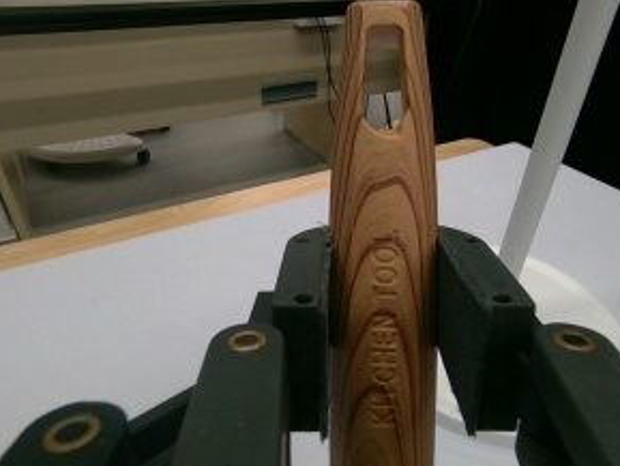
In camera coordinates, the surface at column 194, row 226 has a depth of 47.9cm.
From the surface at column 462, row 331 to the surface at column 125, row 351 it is 31.7cm.
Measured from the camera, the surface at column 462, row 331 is 7.9cm away.
